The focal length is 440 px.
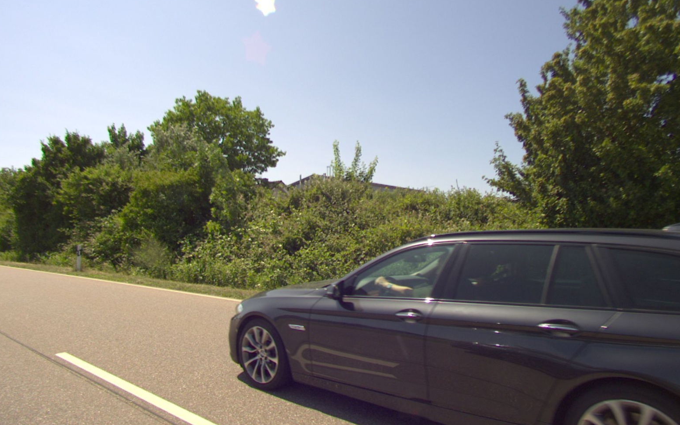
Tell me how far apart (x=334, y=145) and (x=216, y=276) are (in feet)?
35.9

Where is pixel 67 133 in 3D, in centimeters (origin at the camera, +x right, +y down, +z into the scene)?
(-1812, -513, 2897)

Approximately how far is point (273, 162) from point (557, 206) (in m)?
31.0

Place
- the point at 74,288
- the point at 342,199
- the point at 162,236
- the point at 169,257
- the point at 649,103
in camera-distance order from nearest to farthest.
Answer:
the point at 649,103 < the point at 74,288 < the point at 342,199 < the point at 169,257 < the point at 162,236

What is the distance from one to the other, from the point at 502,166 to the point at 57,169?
28.5 metres

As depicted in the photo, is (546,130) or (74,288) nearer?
(546,130)

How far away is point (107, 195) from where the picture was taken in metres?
23.5

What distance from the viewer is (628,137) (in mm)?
9447

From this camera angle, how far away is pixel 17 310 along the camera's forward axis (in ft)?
29.0

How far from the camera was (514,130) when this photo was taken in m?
11.4

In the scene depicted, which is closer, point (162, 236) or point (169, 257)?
point (169, 257)

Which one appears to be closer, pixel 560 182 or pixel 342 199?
pixel 560 182

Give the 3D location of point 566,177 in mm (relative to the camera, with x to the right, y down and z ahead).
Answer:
(4697, -706, 9190)

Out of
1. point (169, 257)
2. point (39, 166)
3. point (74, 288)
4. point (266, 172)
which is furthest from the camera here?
point (266, 172)

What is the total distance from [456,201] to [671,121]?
6.44m

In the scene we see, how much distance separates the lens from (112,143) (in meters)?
34.6

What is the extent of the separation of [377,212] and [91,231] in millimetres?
16599

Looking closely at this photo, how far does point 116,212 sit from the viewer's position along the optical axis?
77.0ft

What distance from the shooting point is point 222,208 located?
18861 millimetres

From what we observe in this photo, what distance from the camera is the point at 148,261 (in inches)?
646

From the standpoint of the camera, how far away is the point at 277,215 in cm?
1737

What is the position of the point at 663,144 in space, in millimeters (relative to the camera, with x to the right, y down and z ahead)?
(6168, -1266, 8512)

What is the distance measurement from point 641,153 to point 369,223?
7.61 m
